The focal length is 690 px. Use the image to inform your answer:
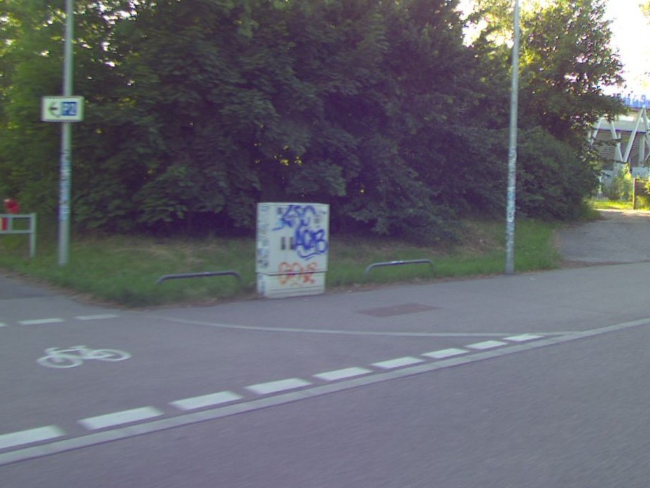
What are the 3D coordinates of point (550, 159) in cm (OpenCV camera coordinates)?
(881, -317, 2659)

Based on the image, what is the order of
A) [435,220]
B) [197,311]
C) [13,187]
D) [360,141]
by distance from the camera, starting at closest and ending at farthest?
[197,311]
[360,141]
[435,220]
[13,187]

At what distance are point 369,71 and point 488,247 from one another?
580cm

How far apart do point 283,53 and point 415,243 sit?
608 centimetres

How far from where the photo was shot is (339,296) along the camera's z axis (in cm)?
1089

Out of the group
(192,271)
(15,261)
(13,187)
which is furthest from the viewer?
(13,187)

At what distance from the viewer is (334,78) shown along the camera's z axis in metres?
15.6

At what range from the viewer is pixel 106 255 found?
45.0 ft

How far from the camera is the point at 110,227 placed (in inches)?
636

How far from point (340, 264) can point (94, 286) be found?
17.4ft

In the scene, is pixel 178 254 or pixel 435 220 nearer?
pixel 178 254

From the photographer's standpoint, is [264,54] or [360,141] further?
[360,141]

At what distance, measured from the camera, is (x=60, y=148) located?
16.6m

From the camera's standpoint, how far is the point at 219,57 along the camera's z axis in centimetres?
1480

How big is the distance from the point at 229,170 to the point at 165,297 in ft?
19.8

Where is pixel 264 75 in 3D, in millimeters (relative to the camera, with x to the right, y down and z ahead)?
(-1344, -3616, 15423)

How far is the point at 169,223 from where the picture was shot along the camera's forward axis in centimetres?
1649

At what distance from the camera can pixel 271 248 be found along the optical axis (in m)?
10.9

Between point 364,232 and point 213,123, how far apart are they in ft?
19.8

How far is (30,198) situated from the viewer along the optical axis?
58.0 feet

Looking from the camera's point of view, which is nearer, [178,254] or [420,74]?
[178,254]

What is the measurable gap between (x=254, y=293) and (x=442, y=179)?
1365 centimetres

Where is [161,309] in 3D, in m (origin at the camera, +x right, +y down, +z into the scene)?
(-2.23, 0.86, 9.66)
